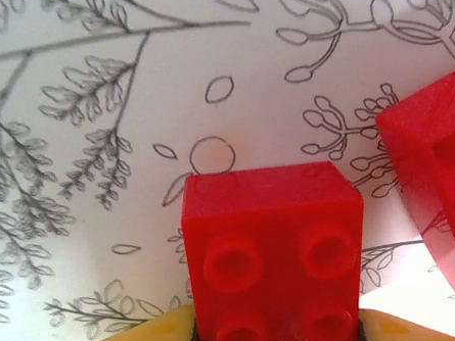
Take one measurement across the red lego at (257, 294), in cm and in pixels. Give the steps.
Real size ≈ 3.1 cm
Edges: (193, 294), (358, 294)
Size in pixels = 358 - 193 = 165 px
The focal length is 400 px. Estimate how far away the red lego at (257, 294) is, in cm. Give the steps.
Distance from the camera = focal length · real size / size in pixels = 400 · 3.1 / 165 = 7.5 cm
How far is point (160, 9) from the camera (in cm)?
7.0
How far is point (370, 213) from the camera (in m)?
0.094
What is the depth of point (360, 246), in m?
0.072
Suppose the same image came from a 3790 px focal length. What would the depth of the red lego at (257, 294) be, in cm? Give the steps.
Distance from the camera = focal length · real size / size in pixels = 3790 · 3.1 / 165 = 71.2 cm
